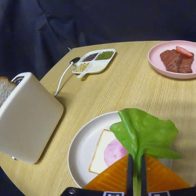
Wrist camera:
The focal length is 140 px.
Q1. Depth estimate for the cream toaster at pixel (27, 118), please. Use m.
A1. About 0.289 m.

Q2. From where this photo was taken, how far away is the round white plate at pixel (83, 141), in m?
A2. About 0.289 m.

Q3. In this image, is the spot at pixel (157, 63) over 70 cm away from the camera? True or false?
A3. False.

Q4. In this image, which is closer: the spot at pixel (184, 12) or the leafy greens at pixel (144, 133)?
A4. The leafy greens at pixel (144, 133).

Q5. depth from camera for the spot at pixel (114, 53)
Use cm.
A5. About 55.0 cm.

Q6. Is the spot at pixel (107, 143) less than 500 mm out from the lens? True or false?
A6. True.

